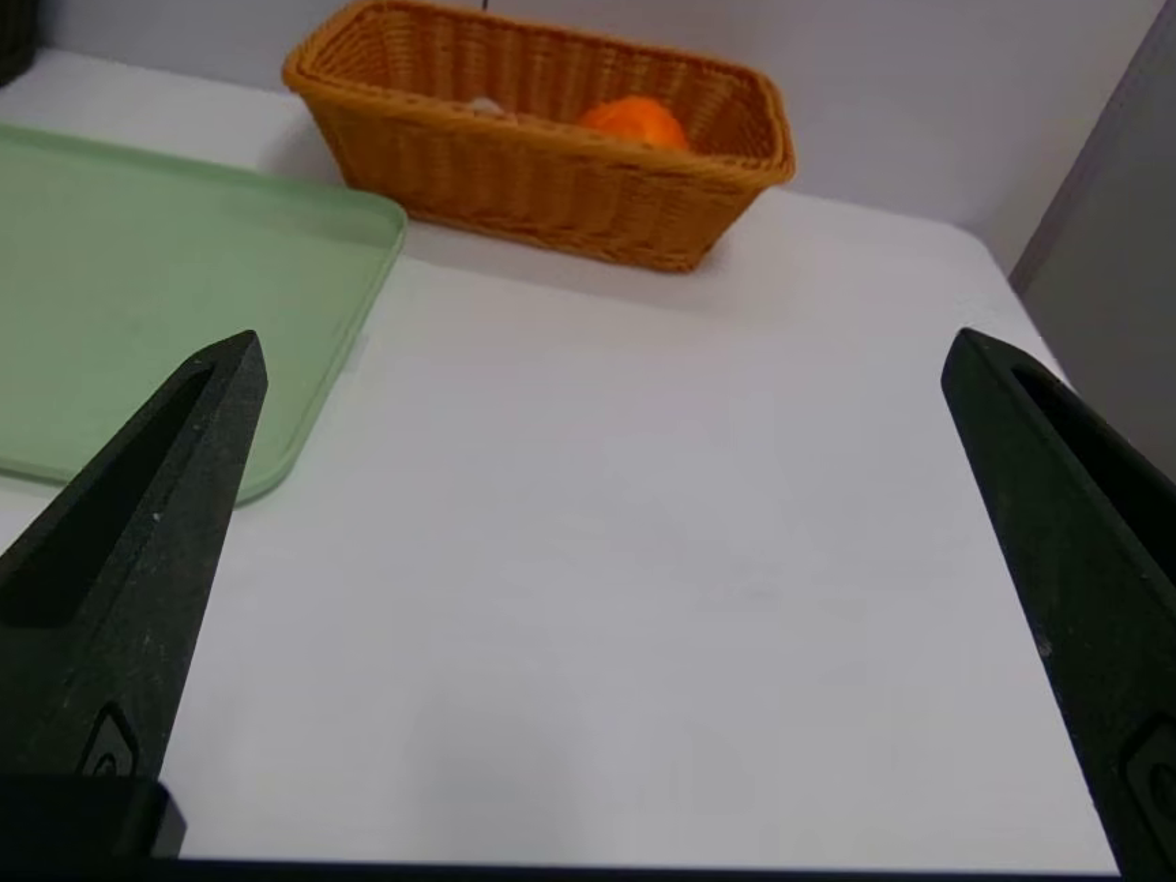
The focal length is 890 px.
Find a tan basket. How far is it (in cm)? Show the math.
Location: (521, 177)
Edge pixels: (287, 85), (778, 182)
Span in the image = √((778 − 287)² + (182 − 85)²) = 500 px
Physical span ≈ 26.5 cm
Distance from the camera = focal length × physical span / span in the image = 890 × 26.5 / 500 = 47.2 cm
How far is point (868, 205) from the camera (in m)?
0.677
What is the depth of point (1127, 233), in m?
0.749
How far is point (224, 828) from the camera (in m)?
0.254
